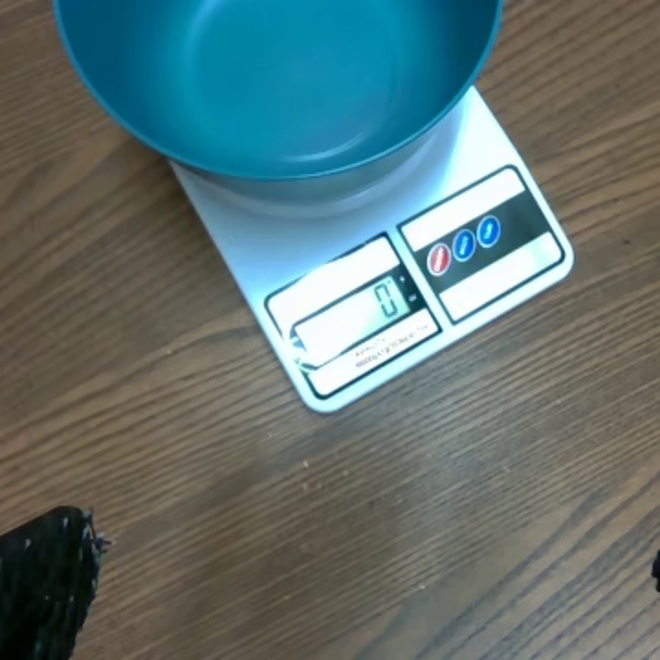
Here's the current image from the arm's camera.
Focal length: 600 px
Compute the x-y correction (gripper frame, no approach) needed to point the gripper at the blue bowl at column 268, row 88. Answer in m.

It's 0.056 m to the left and 0.052 m up in the gripper's frame.

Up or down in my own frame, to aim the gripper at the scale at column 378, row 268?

To aim directly at the scale at column 378, row 268, the end effector must shift, in its own frame, down.

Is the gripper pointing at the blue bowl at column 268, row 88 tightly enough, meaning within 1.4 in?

nope

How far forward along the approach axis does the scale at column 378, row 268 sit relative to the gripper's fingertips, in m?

0.199 m in the pointing direction.

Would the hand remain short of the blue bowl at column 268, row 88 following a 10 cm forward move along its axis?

yep

